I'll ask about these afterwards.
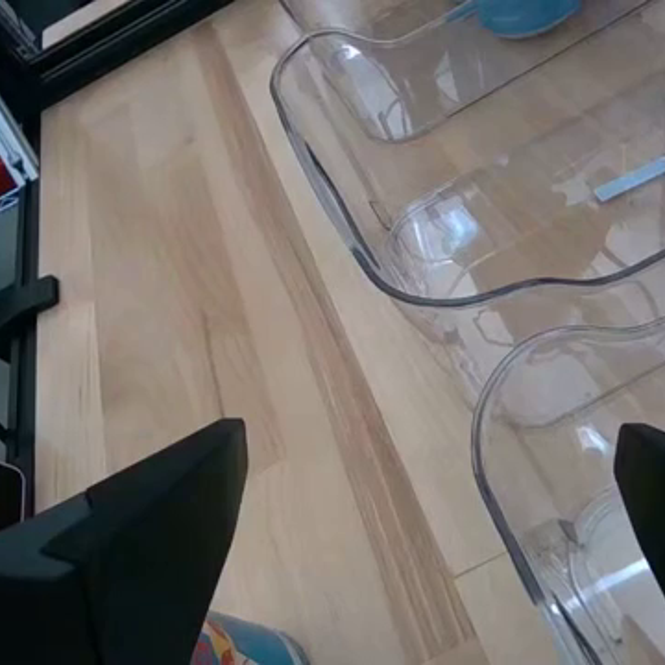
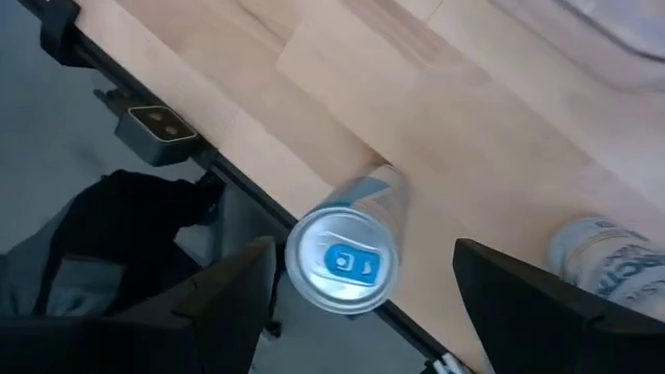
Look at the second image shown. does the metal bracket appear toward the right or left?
Left
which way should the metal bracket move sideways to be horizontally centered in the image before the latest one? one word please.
Right
